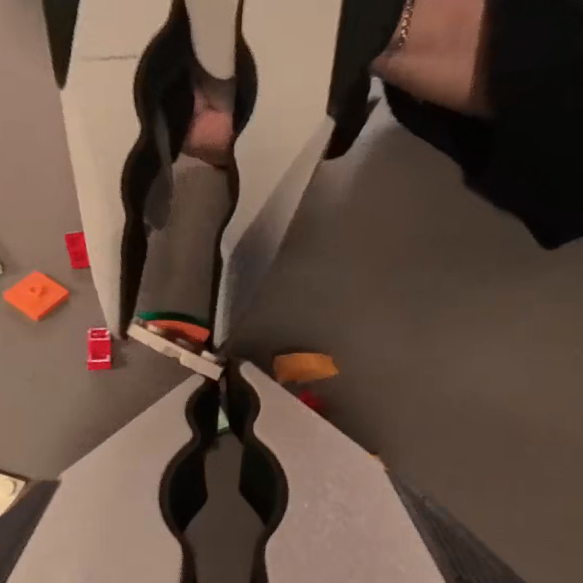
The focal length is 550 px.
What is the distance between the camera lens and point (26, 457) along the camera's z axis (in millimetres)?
154

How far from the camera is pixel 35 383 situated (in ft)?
0.57

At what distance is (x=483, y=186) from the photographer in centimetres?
30.1

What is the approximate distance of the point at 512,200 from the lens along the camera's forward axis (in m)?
0.29

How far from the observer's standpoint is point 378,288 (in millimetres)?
239

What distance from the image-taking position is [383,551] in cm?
7.6

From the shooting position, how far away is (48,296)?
19.4 centimetres

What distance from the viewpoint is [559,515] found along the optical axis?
18.3 centimetres

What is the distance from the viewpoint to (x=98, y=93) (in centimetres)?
15.3
